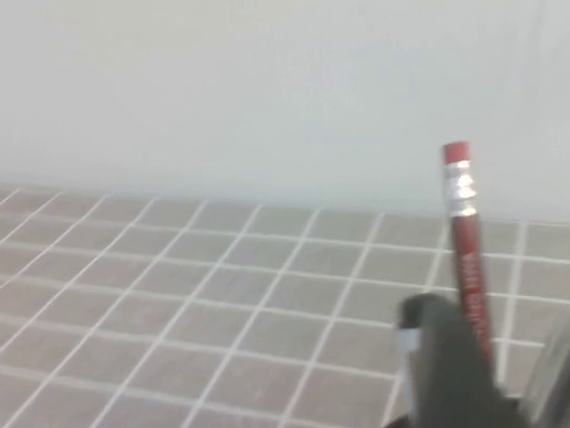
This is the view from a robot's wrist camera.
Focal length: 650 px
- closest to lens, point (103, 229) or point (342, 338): Point (342, 338)
